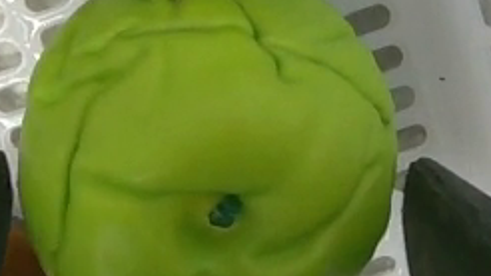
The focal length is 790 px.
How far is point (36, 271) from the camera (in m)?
0.156
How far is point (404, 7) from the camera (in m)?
0.169
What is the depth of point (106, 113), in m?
0.119
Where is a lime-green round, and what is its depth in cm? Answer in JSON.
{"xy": [206, 155], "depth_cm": 11.5}
